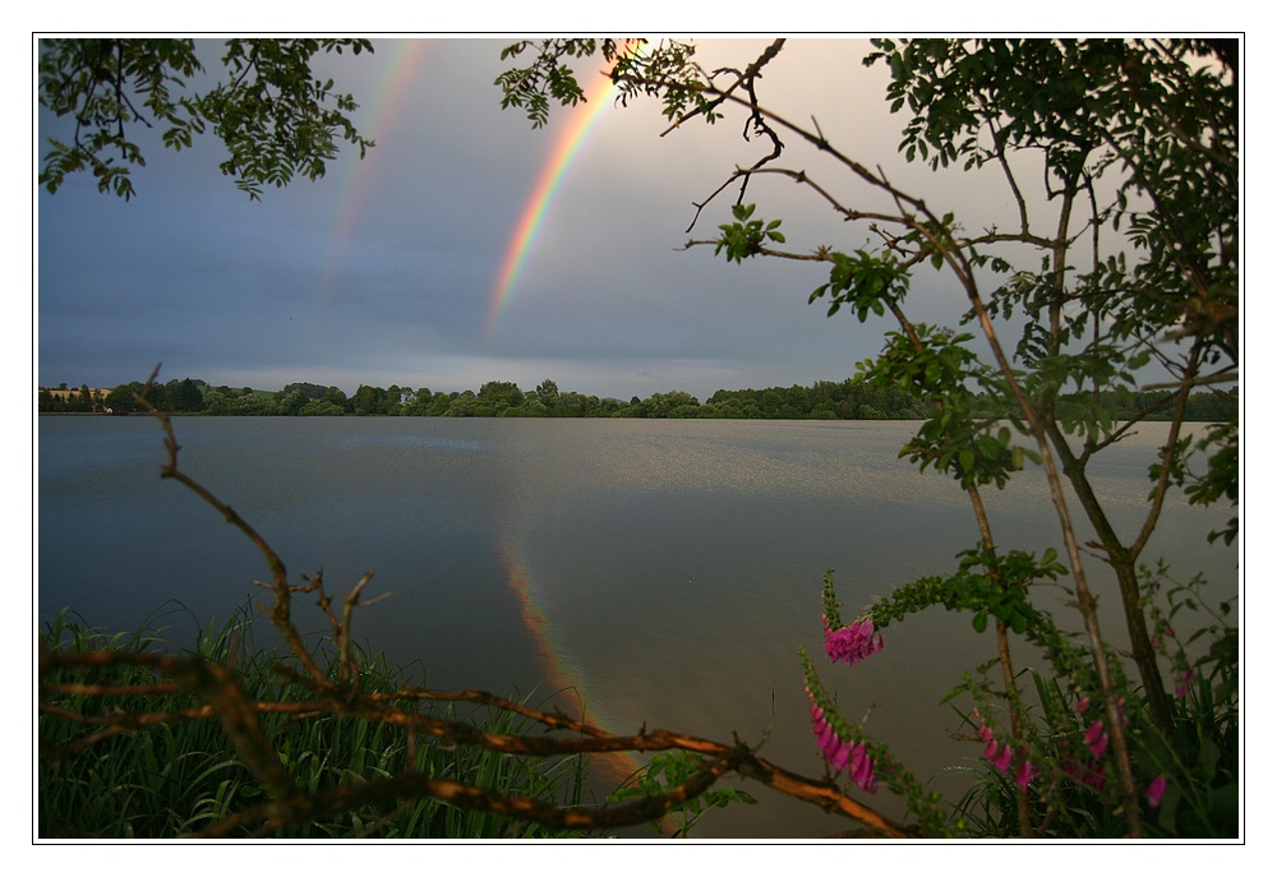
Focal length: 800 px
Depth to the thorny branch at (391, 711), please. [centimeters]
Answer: 139.7 centimeters or so.
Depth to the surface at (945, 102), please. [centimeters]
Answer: 202.3 centimeters or so.
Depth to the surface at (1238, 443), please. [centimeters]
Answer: 167.4 centimeters or so.
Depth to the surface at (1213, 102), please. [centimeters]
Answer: 174.6 centimeters or so.
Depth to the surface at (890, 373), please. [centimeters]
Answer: 170.1 centimeters or so.
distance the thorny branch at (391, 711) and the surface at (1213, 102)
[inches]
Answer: It's about 83.1 inches.
